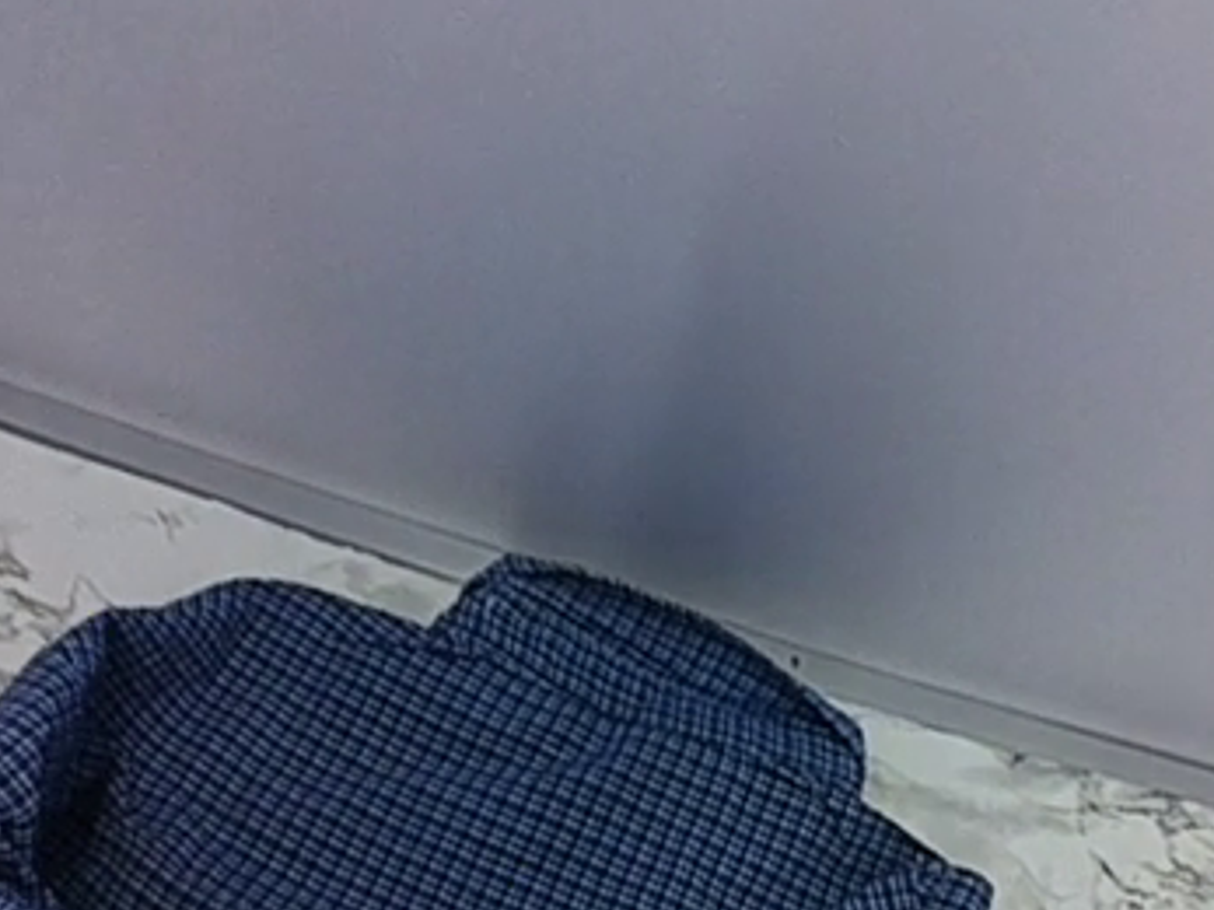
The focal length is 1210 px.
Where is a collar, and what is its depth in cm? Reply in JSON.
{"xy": [641, 666], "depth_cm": 49.1}
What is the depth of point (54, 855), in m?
0.36
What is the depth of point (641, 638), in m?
0.50
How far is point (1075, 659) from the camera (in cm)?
52.2
